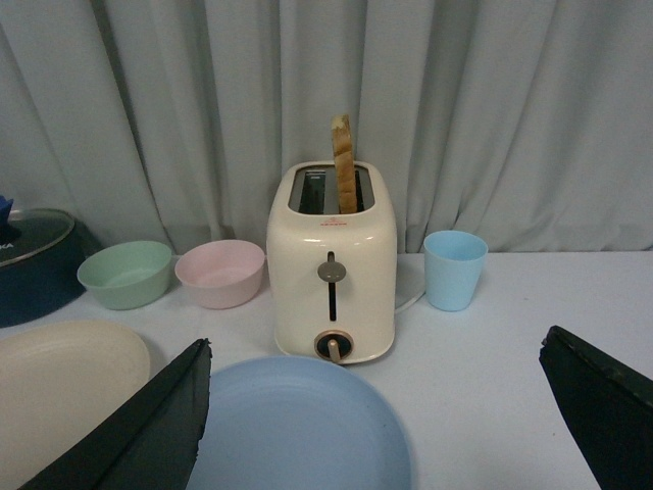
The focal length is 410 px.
- Should the hand be moved left or right to match up with the blue plate near (x=296, y=423)?
- Left
- What lateral correction lines the TCP up with the light blue cup near (x=447, y=276)? I need it in cm. Round it.
- Right by 13 cm
- In the gripper's frame of reference, is the blue plate near (x=296, y=423) up or down from the jaws' axis, and how much? I need it in cm. Round it.
- Down by 25 cm
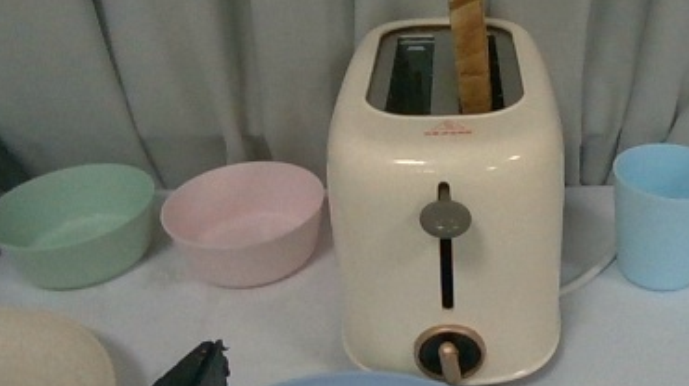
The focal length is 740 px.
- Should the hand be moved left or right to match up with the light blue cup near (x=684, y=221)?
- Right
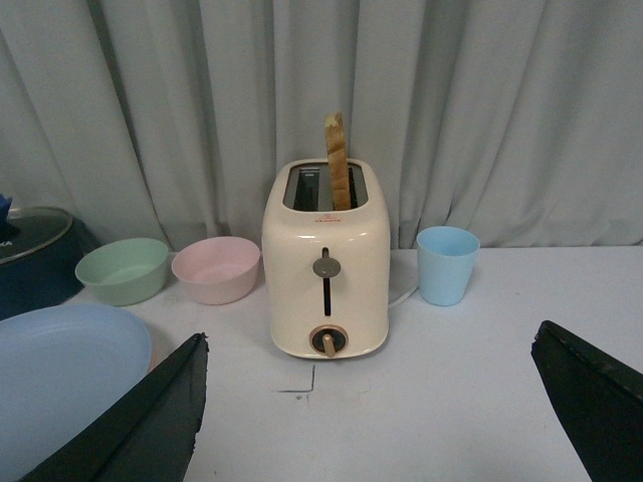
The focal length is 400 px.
- Should the hand be moved left or right to match up with the light blue cup near (x=436, y=265)?
- Right
